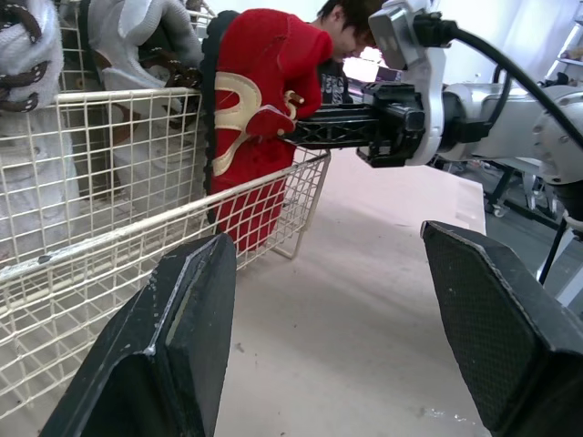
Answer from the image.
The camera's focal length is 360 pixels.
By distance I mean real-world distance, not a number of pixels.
[request] What is the direct line distance between point (275,353) and point (383,376)?
[reply] 7.2 cm.
[request] Say the depth of point (383,376).
[reply] 23.4 cm.
[request] Point (547,299) further away than point (293,134)? (Y/N)
[reply] N.
